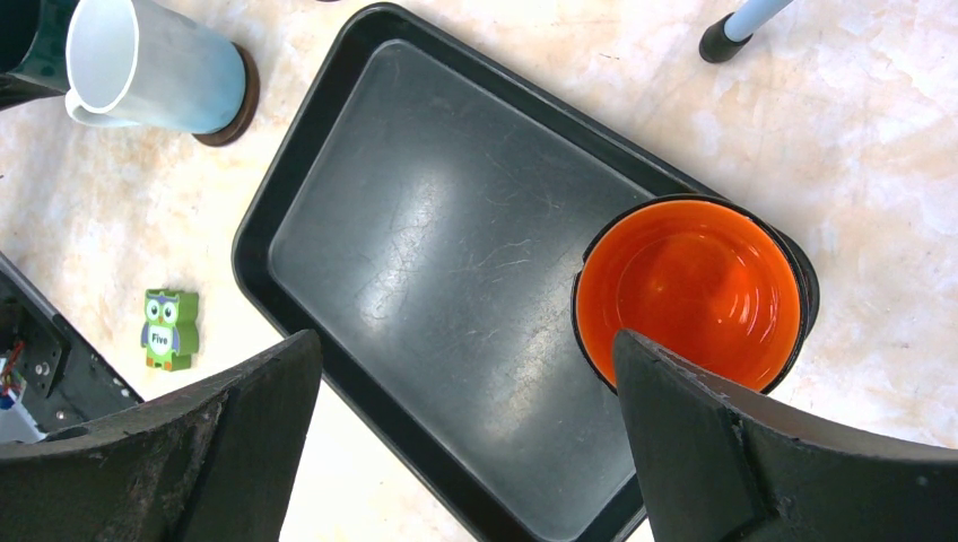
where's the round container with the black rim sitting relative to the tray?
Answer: It's at the right end of the tray, overlapping the tray's edge.
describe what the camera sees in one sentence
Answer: A black gripper's two fingers reach over a dark rectangular tray with an orange-lined round container at one end, with a pale mug and a small green owl figure off to the side on a marbled light surface.
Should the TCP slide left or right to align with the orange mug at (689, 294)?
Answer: Right, judging by the image.
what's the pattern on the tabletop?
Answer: Mottled, marble-like cream and tan
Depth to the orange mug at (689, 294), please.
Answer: The orange mug at (689, 294) sits about 264 millimeters away.
